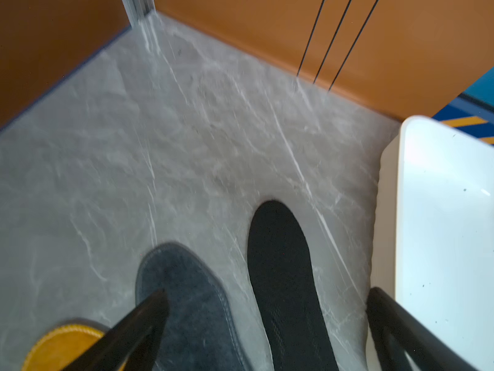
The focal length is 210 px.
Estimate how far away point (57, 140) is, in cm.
26.2
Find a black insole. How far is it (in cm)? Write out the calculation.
Location: (278, 257)
Opposite edges: (255, 297), (314, 283)
Span in the image = sqrt((314 - 255)^2 + (297 - 283)^2) = 61 px
True span ≈ 7.2 cm
Depth = focal length * true span / span in the image = 210 * 7.2 / 61 = 24.8 cm
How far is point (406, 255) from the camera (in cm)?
28.5
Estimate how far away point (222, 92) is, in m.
0.350
